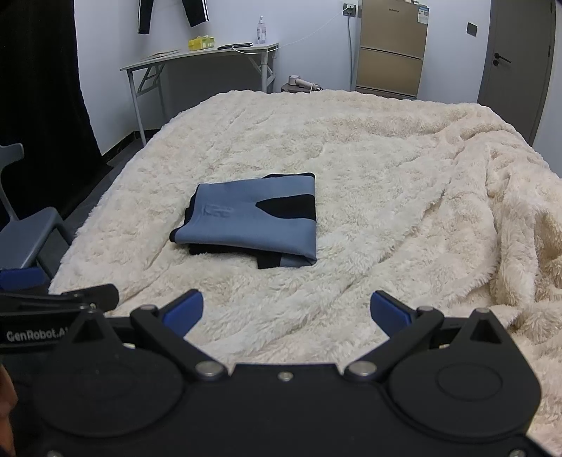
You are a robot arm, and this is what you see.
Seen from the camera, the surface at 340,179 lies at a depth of 18.9 inches.
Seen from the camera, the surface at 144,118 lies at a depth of 70.6 inches.
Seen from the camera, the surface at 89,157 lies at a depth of 53.2 inches.
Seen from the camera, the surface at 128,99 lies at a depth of 65.9 inches.
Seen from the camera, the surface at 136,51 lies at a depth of 55.2 inches.
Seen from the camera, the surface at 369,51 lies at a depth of 41.9 inches.
